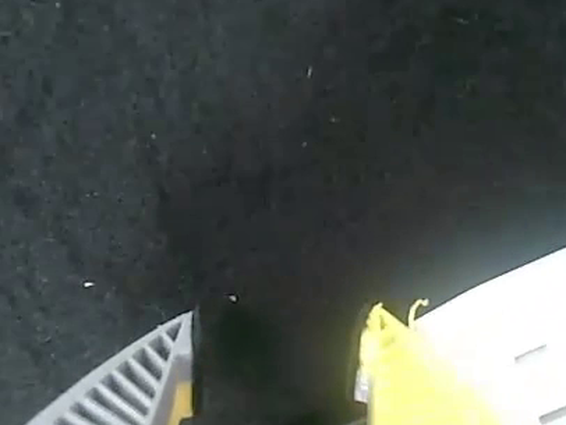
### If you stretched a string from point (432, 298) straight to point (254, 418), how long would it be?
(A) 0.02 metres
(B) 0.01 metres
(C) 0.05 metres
C

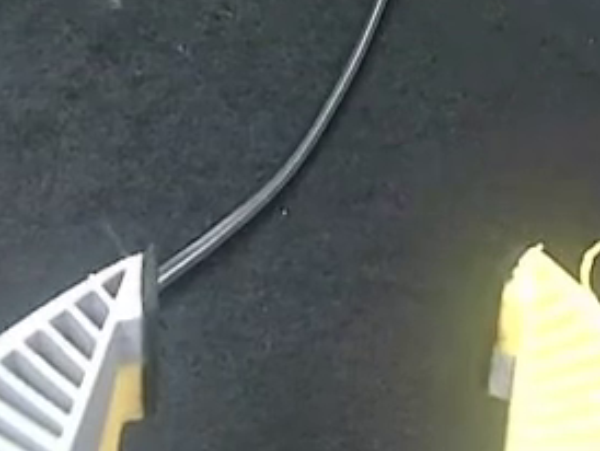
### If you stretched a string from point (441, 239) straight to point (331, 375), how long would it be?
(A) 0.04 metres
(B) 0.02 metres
A

